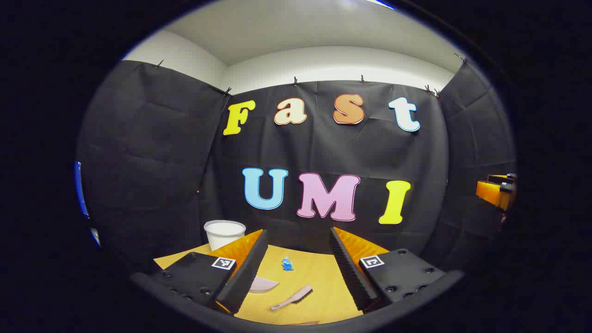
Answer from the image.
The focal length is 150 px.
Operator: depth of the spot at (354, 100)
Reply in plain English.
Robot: It's about 84.7cm away.
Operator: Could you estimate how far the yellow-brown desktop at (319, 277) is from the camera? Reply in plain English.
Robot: Around 55.4cm.
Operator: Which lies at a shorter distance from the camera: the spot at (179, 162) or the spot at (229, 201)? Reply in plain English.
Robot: The spot at (179, 162), by the look of it.
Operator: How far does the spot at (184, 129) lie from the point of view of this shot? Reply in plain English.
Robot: Approximately 82.3cm.
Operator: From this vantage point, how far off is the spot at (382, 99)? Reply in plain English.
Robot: Around 78.0cm.
